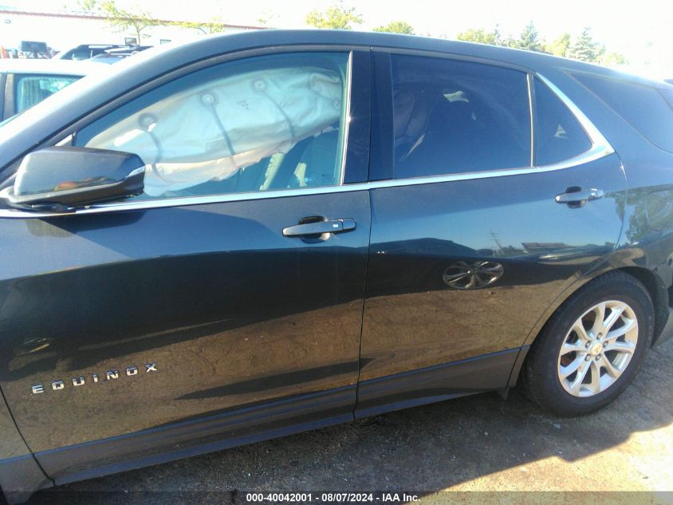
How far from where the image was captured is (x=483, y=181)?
6.30ft

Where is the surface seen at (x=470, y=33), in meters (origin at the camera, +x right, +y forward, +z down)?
(13.68, 47.74, -22.33)

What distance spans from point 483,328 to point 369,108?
3.41 feet

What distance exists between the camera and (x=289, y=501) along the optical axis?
195 centimetres

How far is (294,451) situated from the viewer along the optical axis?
2.20m

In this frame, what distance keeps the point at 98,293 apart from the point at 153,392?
39 centimetres

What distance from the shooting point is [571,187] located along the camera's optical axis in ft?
6.67

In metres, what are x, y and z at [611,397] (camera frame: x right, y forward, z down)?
(1.46, 2.49, 0.77)

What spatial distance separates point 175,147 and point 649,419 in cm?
267

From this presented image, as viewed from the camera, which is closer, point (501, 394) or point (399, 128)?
point (399, 128)

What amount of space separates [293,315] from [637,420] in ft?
6.64

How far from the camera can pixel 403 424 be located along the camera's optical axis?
2.40m

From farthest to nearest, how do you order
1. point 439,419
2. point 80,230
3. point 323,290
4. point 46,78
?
point 46,78 → point 439,419 → point 323,290 → point 80,230

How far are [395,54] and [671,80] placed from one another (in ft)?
23.9

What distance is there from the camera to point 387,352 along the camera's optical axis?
1.89 m

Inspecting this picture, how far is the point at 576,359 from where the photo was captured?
7.69 ft

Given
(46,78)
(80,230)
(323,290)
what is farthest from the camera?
(46,78)

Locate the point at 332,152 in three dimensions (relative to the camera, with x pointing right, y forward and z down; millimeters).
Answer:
(-16, 1761, -374)

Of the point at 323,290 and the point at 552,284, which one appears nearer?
the point at 323,290

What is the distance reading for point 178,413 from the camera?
1.65 m

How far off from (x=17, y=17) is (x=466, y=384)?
41.3 meters

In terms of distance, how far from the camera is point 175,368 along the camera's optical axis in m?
1.57

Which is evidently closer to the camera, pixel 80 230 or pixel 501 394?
pixel 80 230
